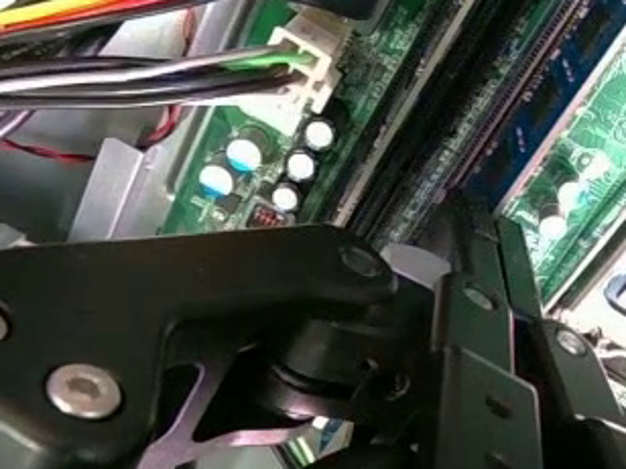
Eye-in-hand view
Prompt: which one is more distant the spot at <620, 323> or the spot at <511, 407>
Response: the spot at <620, 323>

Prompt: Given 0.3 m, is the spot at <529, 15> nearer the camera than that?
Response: yes

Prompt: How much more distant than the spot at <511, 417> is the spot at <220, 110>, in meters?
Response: 0.098 m

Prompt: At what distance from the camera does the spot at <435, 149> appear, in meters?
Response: 0.178 m

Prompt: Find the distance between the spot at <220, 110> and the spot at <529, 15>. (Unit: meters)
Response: 0.071 m

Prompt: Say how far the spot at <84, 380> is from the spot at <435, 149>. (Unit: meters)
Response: 0.118 m

